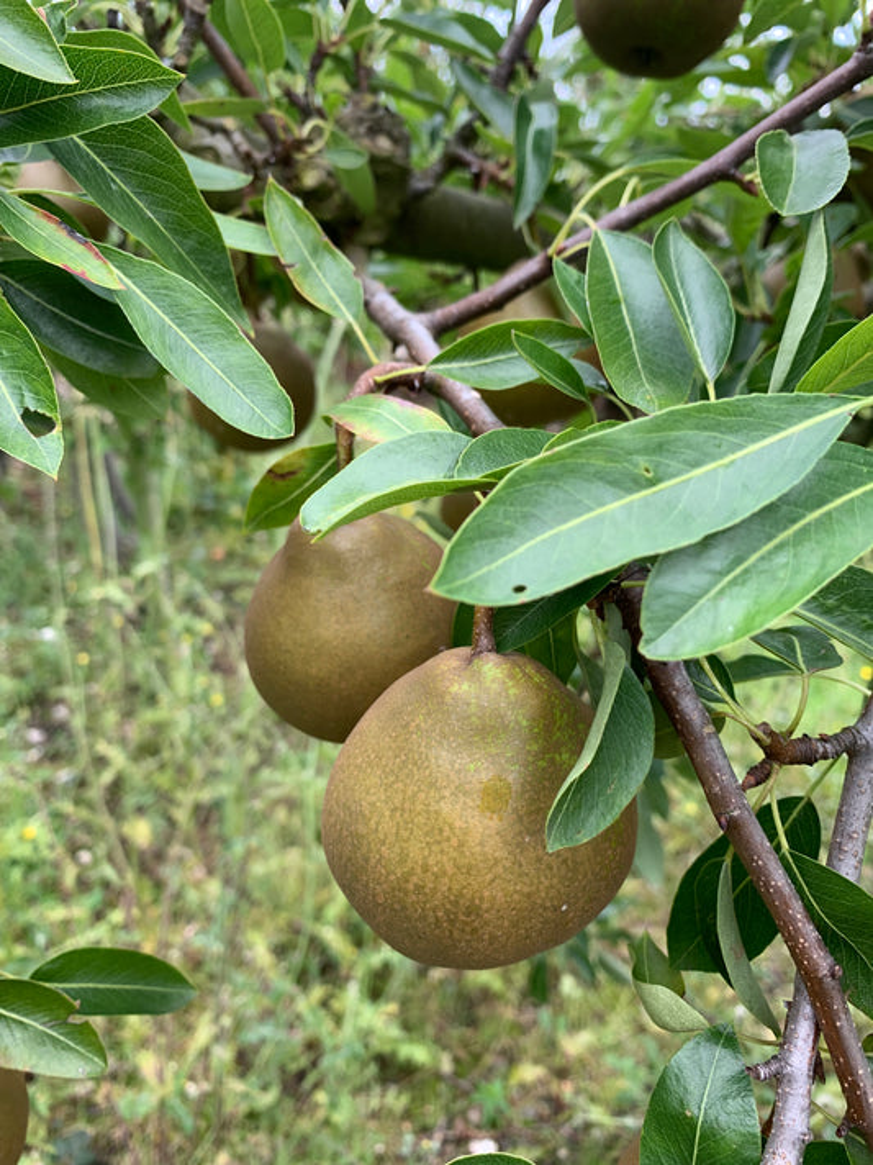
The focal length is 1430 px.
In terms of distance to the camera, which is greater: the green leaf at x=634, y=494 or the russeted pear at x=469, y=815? the russeted pear
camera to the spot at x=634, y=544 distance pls 28.2 cm
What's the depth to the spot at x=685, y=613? 28.8 cm
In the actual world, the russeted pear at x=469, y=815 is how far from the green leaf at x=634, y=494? 9.4 cm
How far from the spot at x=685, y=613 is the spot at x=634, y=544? 1.9 cm
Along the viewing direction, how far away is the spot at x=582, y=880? 35.1 cm
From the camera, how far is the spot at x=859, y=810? 35.8 cm
